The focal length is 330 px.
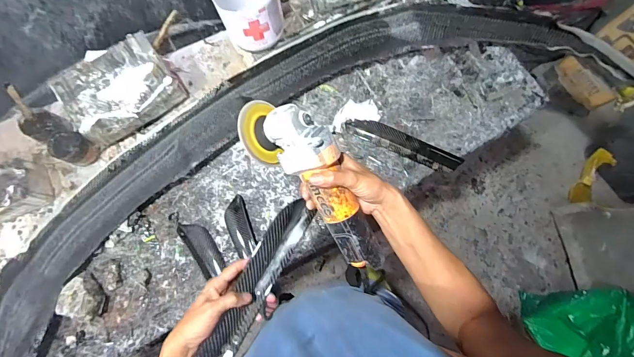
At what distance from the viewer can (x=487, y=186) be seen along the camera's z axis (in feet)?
5.31

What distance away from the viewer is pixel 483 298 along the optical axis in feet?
1.38

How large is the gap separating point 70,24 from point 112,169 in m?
0.98

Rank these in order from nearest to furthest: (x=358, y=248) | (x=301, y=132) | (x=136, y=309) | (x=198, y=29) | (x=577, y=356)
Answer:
1. (x=301, y=132)
2. (x=358, y=248)
3. (x=136, y=309)
4. (x=577, y=356)
5. (x=198, y=29)

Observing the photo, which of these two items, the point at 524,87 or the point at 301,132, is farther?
the point at 524,87

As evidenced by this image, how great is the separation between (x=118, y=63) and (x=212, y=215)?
42.0 centimetres

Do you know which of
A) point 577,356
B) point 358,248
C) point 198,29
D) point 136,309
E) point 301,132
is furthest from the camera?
point 198,29

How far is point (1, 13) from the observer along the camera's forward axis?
48.87 inches

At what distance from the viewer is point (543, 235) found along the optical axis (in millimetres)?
1525

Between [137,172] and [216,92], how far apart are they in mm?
276

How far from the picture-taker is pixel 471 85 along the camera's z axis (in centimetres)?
85.0

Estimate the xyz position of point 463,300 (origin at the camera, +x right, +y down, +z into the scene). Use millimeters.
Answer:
(187, 157, 422)

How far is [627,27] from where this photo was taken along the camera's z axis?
4.376 ft

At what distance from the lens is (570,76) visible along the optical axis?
5.155ft

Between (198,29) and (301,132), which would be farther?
(198,29)

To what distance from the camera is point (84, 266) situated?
774 millimetres

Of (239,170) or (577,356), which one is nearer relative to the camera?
(239,170)

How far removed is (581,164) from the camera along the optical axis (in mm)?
1592

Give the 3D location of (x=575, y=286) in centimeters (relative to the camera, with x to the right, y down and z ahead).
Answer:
(108.5, 45.4, 138.5)

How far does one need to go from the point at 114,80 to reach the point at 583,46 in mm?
1143

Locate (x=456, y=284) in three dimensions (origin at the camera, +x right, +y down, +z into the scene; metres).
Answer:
(0.181, 0.138, 0.429)

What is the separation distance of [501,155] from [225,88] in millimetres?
1423

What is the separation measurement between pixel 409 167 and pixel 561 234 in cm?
112.0
